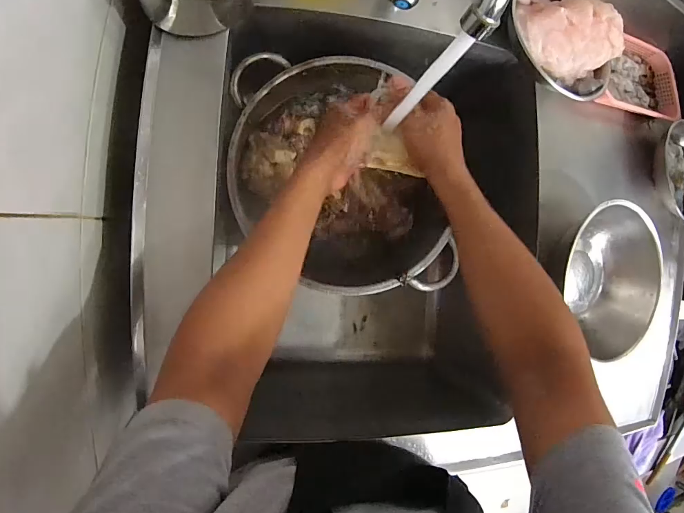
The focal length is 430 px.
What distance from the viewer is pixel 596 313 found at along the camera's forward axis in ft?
1.687

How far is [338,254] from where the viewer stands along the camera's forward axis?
0.693 m

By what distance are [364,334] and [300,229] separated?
0.431 metres

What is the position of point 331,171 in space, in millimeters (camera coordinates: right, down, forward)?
(-10, -87, 431)

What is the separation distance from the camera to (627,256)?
20.89 inches

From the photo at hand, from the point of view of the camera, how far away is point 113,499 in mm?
185

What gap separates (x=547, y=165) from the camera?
0.529 metres

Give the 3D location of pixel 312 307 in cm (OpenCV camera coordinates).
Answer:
(-5.4, 9.3, 77.9)

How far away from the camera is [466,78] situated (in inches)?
27.03

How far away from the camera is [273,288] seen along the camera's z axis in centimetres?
37.8

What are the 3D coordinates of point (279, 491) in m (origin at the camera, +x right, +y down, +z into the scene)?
(-0.040, 0.162, 0.258)

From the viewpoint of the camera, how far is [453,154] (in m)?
0.423

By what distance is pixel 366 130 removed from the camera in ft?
1.444
